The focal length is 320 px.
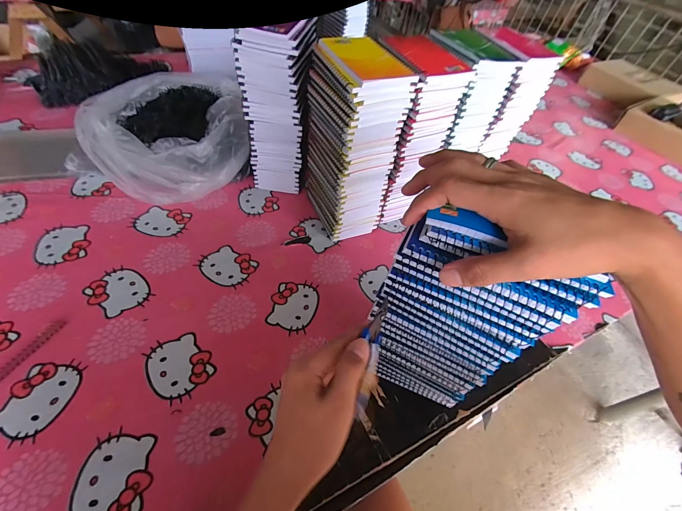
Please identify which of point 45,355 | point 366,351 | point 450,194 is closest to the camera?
point 450,194

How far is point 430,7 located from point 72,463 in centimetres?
289.4

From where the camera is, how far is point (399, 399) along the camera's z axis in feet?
1.415

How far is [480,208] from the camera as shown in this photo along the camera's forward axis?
0.224m

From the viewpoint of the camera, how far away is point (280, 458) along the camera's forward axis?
235 mm

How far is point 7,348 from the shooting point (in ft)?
1.359

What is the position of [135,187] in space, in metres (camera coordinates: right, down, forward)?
(-0.366, -0.122, 0.577)

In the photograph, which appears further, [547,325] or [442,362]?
[442,362]

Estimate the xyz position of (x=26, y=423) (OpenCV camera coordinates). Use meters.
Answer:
(-0.355, 0.190, 0.366)

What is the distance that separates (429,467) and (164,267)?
44.73 inches

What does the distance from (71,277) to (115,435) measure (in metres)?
0.261

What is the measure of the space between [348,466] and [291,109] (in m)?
0.512

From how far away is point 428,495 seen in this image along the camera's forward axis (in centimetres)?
110.2

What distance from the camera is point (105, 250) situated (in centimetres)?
52.8

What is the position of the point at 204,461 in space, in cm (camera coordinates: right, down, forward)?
(-15.2, 23.0, 36.2)

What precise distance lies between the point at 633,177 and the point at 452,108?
2.441 ft

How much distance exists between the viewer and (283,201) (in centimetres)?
64.9

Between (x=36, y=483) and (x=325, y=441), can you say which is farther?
(x=36, y=483)

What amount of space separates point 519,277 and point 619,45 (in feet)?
6.292

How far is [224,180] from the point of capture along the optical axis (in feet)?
1.910

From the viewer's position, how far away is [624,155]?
943 millimetres

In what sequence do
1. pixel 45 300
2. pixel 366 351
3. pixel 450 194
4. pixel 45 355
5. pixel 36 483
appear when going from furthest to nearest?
1. pixel 45 300
2. pixel 45 355
3. pixel 36 483
4. pixel 366 351
5. pixel 450 194

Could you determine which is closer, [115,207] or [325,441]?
[325,441]
